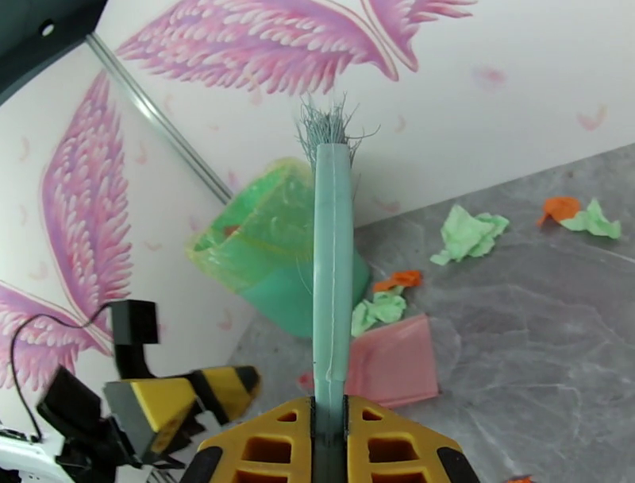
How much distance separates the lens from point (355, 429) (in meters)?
0.07

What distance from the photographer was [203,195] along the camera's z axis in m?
0.88

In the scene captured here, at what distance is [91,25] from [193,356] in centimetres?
101.8

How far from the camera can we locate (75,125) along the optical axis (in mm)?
622

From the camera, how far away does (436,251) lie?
571 millimetres

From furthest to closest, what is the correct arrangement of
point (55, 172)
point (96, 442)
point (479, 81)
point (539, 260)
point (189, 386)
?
point (55, 172) > point (479, 81) > point (539, 260) > point (96, 442) > point (189, 386)

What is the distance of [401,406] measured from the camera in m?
0.39

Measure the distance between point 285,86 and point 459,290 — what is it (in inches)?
19.67

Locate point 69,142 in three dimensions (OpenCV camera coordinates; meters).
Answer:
(-0.642, -0.249, 0.607)

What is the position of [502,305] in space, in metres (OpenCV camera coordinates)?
(0.236, 0.084, 0.400)

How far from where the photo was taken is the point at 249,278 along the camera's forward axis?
496 mm

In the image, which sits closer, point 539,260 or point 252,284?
point 539,260

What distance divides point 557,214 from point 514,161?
0.543ft

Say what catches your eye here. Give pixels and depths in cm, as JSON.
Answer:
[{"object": "brush", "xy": [332, 262], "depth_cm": 7.9}]

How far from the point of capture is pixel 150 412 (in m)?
0.16

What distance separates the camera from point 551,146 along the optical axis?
18.85 inches

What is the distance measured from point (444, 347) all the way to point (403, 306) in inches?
4.53

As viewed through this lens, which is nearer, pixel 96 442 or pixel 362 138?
pixel 96 442
